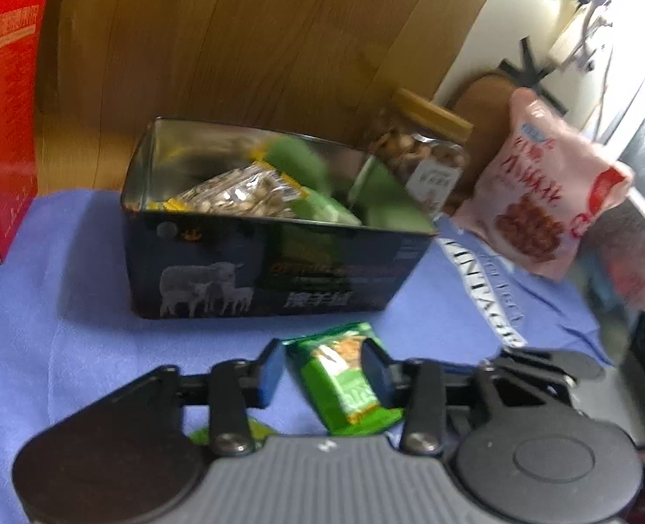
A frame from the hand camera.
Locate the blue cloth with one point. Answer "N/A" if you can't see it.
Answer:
(60,277)
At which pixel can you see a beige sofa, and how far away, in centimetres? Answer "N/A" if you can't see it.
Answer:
N/A
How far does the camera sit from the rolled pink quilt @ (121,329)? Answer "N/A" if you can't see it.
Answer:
N/A
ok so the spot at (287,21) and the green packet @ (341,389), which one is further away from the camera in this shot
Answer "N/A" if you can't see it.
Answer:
the spot at (287,21)
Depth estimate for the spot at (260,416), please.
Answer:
16.2 centimeters
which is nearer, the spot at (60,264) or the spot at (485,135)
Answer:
the spot at (60,264)
